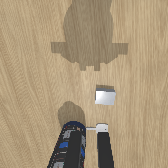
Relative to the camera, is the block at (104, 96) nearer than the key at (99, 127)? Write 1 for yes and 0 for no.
1
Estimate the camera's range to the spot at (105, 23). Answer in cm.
Somewhere near 18.4 centimetres.
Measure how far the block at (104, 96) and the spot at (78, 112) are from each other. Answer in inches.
Estimated: 3.0 inches.
